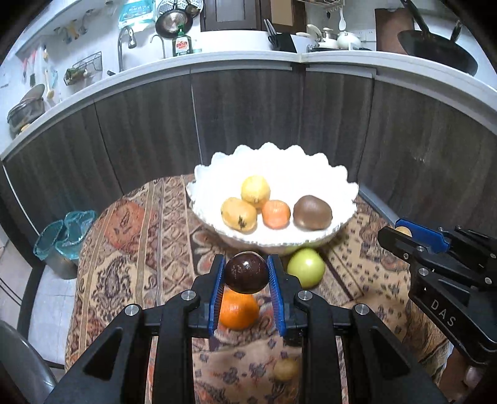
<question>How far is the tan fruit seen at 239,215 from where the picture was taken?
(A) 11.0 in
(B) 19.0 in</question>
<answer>A</answer>
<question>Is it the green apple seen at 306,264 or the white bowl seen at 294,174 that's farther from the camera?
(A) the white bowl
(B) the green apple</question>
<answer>A</answer>
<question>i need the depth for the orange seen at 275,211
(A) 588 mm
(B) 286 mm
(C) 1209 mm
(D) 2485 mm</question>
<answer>B</answer>
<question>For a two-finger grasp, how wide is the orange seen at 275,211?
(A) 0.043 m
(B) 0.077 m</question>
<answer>A</answer>
